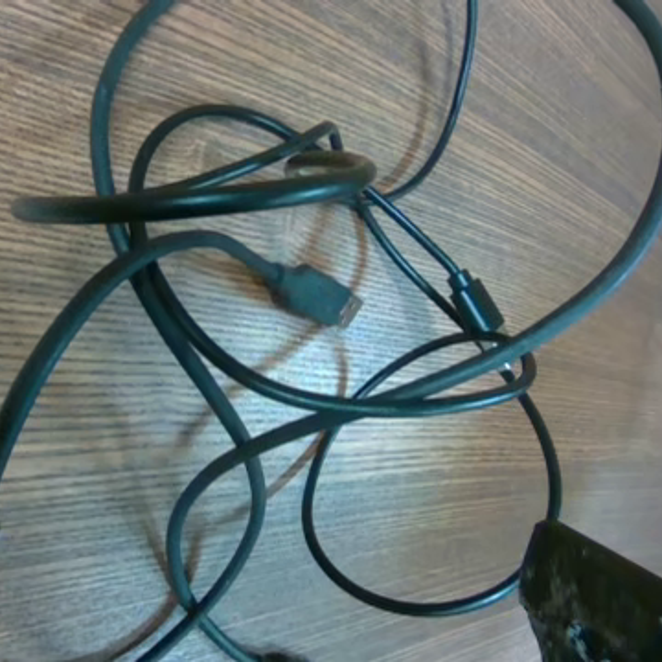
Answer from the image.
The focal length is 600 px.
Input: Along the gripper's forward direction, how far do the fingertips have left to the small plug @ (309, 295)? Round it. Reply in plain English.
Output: Looking down the gripper's axis, the fingertips are behind the small plug @ (309, 295) by 0.11 m.
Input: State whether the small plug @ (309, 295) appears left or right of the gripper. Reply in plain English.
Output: Measured against the claw, the small plug @ (309, 295) lies right.
